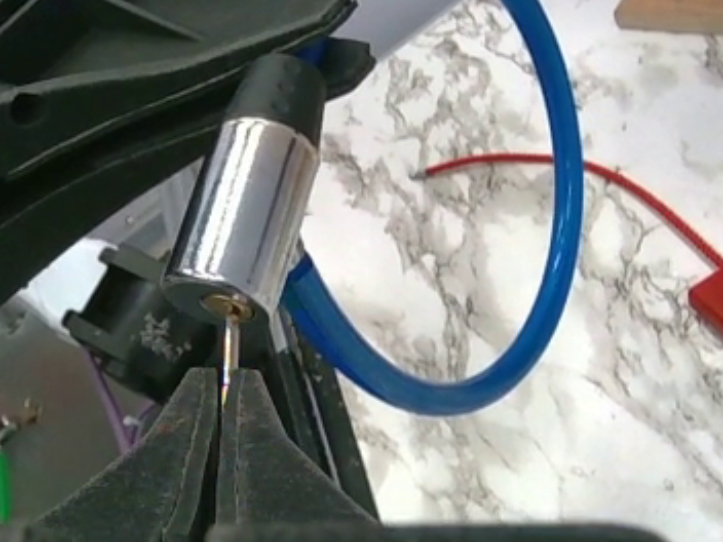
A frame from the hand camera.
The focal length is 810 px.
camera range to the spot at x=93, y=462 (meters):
0.629
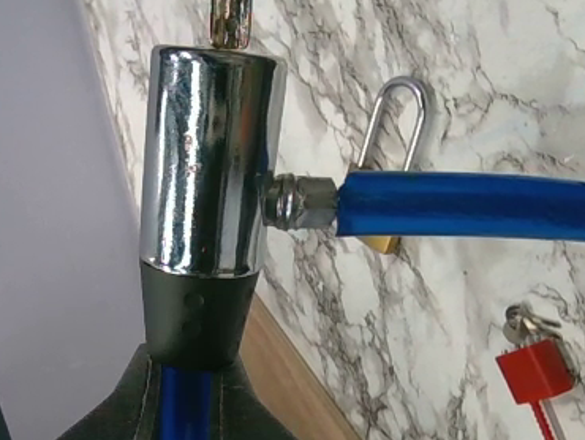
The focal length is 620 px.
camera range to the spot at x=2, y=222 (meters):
0.700
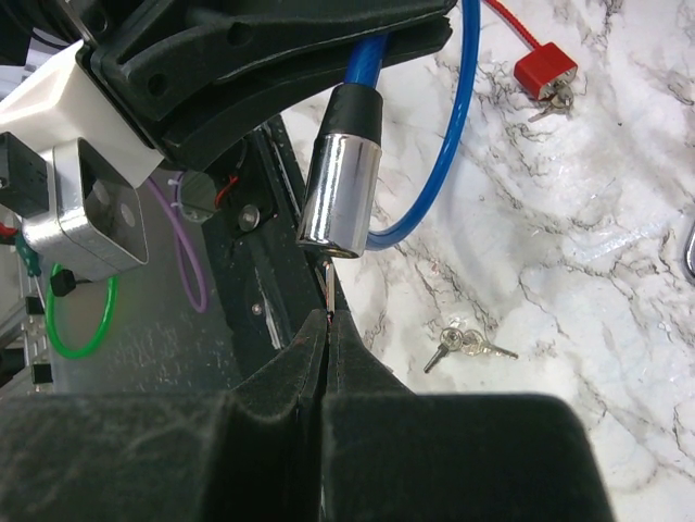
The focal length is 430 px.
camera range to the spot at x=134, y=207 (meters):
0.180
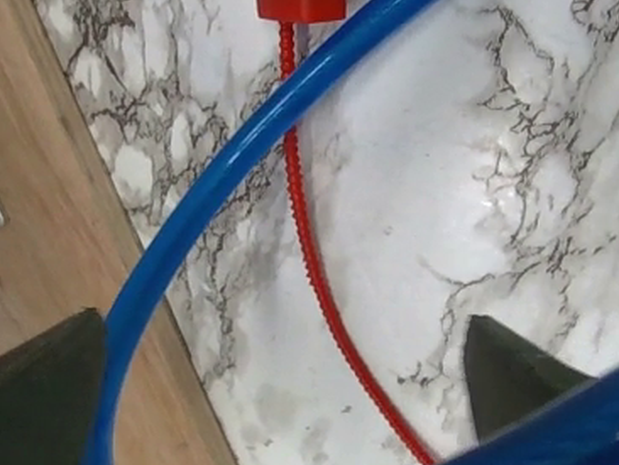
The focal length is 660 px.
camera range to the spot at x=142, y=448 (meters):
0.348
